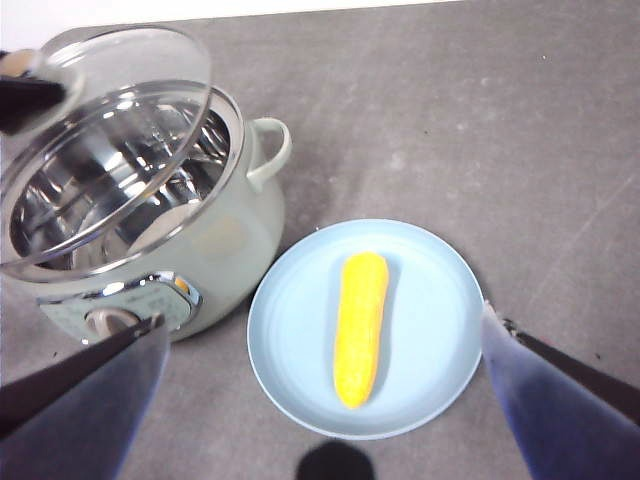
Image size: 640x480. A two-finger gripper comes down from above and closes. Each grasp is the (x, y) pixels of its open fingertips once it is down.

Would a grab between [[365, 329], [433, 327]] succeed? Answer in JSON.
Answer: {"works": false, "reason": "finger_hits_object"}

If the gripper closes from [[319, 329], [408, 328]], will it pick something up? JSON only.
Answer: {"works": true}

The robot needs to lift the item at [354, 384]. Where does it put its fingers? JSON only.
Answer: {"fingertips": [[330, 331], [395, 332]]}

